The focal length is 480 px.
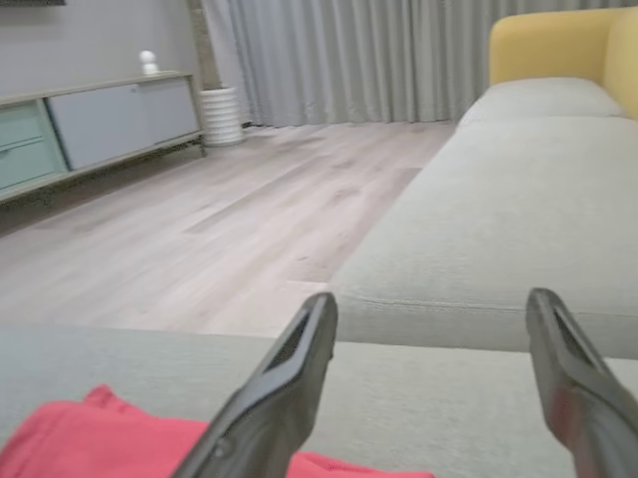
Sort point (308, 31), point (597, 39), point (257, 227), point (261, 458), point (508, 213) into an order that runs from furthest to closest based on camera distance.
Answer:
point (308, 31)
point (597, 39)
point (257, 227)
point (508, 213)
point (261, 458)

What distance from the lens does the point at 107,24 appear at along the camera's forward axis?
292.7 cm

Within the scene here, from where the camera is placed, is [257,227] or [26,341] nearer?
[26,341]

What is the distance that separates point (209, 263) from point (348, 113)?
2.504 m

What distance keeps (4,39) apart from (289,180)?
1.377 metres

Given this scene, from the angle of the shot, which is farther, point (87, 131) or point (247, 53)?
point (247, 53)

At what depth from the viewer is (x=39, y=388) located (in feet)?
1.324

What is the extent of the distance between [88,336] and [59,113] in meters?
2.080

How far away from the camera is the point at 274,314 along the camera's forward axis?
3.922 feet

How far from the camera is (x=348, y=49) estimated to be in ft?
11.814

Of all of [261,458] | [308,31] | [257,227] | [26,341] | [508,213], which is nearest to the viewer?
[261,458]

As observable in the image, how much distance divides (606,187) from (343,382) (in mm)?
555

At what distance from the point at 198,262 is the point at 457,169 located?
988mm

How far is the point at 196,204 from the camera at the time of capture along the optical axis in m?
2.193

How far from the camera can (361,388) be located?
0.328 metres

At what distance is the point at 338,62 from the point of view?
3671 millimetres

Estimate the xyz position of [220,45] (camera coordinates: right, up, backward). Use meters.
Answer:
(-0.685, 1.401, -3.753)

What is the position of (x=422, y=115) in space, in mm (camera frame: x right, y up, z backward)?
(776, 928, -3538)

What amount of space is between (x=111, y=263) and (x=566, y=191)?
1466mm

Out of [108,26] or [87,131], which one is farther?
[108,26]

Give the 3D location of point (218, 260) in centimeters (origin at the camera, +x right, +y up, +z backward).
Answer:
(-30.4, -6.9, -158.8)

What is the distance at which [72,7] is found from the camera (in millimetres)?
2742

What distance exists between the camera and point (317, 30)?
365.2cm
